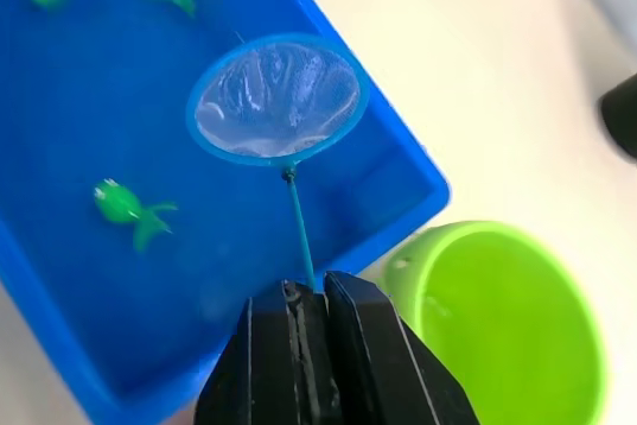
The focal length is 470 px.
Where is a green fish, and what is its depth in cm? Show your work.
Pixel: (121, 207)
Edge pixels: (96, 203), (170, 232)
Apparent size = sqrt((170 - 96)**2 + (232 - 203)**2) = 79 px
Real size ~ 3.7 cm
Distance = focal length * real size / apparent size = 470 * 3.7 / 79 = 22.0 cm
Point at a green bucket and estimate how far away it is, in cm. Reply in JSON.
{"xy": [540, 340], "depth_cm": 24.1}
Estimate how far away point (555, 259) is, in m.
0.228
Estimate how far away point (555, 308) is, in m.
0.235
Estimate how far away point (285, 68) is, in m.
0.192
